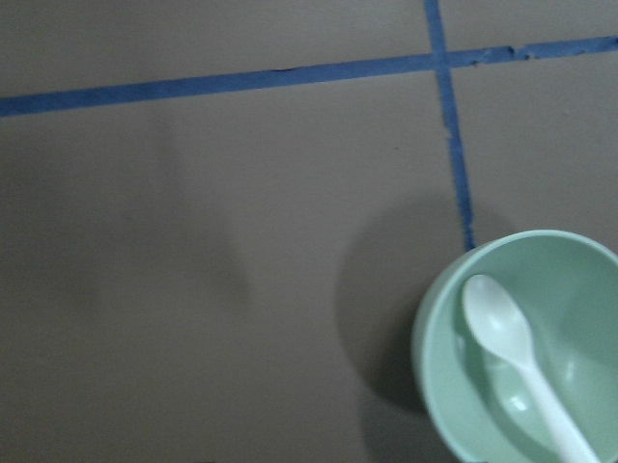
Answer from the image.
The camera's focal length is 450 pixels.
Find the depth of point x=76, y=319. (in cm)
Depth: 24.7 cm.
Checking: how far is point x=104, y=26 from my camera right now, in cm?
I'd say 24.6 cm.
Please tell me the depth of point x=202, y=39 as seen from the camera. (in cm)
I'd estimate 25.4 cm.
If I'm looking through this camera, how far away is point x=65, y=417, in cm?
Maybe 24.7 cm.
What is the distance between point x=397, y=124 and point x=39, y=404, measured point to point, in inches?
10.2 in
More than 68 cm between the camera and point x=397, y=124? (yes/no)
no
